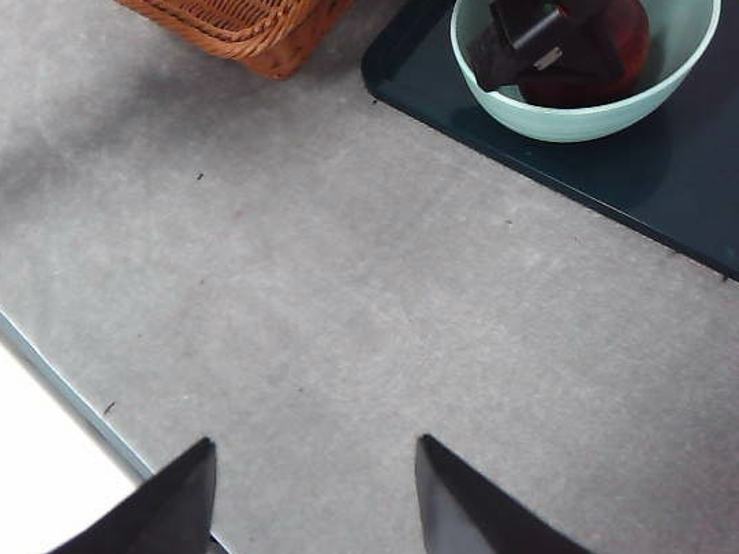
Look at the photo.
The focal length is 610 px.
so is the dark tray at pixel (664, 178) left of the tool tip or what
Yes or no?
no
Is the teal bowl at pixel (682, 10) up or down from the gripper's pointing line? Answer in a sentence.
For pointing at the teal bowl at pixel (682, 10), the required vertical shift in the end effector's frame is up.
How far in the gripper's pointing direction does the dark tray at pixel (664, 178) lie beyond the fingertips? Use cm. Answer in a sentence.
The remaining forward travel before the fingers are even with the dark tray at pixel (664, 178) is 21 centimetres.
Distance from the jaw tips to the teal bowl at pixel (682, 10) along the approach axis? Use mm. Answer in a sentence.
The forward offset of the teal bowl at pixel (682, 10) from the gripper's fingertips along the approach axis is 229 millimetres.
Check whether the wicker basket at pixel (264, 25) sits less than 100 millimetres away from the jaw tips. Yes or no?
no
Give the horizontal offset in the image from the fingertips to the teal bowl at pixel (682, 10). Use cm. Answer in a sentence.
The arm's lateral step to align the jaws with the teal bowl at pixel (682, 10) is 18 centimetres to the right.
